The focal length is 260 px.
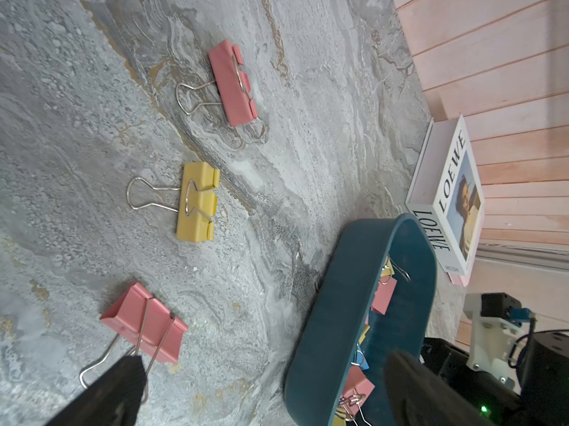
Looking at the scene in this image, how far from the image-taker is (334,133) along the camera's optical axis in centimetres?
29.0

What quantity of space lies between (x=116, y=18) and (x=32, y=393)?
0.200m

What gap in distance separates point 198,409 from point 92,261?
0.449 ft

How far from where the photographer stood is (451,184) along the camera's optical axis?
44.2 cm

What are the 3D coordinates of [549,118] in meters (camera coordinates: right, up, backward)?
(0.426, 0.143, -0.455)

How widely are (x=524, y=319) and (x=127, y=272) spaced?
0.403 meters

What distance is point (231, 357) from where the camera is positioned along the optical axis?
21.3 centimetres

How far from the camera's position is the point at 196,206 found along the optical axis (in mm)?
163

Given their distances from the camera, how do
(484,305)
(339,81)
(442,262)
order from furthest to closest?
(442,262) > (484,305) > (339,81)

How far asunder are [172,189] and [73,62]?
0.082m

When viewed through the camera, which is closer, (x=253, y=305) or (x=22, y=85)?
(x=22, y=85)

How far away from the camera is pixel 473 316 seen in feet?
1.077

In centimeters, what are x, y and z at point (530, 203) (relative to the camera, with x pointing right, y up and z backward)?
(54.1, 1.9, -61.5)

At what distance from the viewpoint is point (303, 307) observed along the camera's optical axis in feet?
0.892

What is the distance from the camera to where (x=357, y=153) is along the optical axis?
0.324m

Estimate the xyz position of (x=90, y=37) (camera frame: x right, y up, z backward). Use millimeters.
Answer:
(-108, 91, -135)

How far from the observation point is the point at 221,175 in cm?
19.6

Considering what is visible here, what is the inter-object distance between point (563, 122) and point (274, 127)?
511 mm

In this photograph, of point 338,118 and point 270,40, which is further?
point 338,118

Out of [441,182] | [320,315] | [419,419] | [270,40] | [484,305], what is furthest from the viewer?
[441,182]

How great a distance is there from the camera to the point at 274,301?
24.3cm

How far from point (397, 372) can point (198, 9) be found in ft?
0.741
